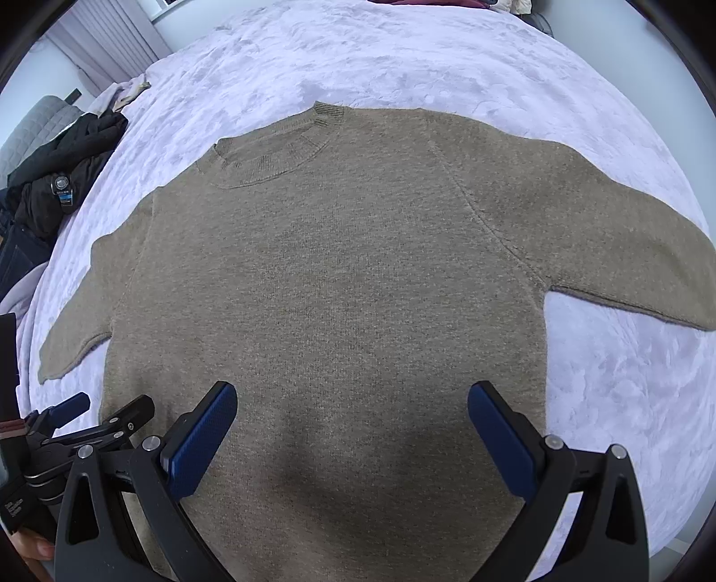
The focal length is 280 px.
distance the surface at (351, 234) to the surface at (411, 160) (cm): 8.6
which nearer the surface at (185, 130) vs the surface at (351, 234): surface at (351, 234)
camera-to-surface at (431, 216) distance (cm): 18.6
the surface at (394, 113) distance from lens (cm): 21.6
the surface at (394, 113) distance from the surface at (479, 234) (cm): 15.0
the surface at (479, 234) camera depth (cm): 17.4
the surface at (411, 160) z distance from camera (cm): 20.3
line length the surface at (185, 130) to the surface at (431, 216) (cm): 40.5
